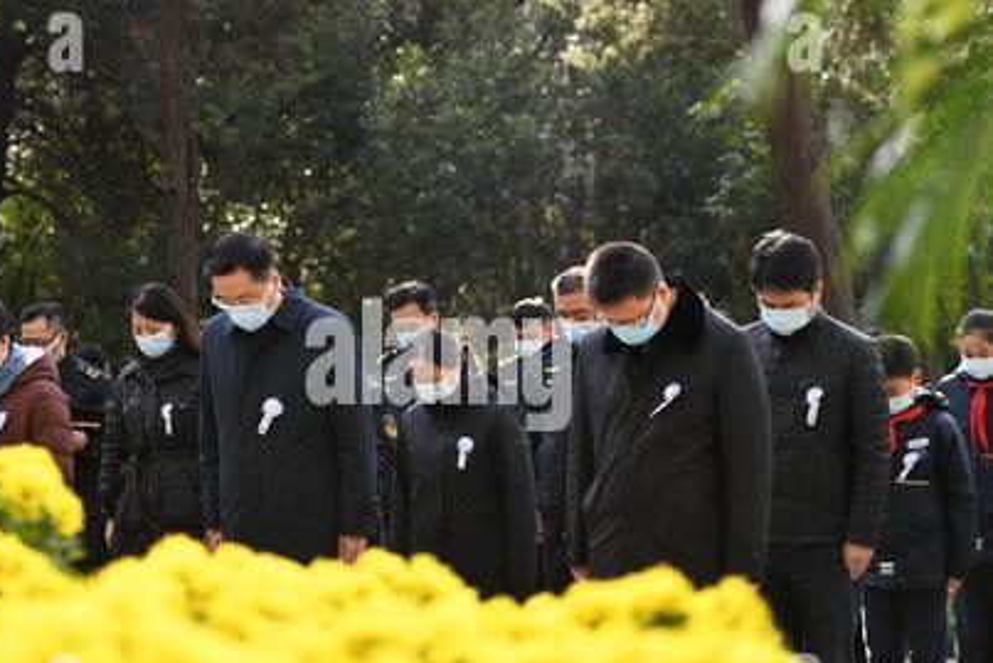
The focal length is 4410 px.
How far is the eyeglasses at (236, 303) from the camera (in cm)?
1539.8
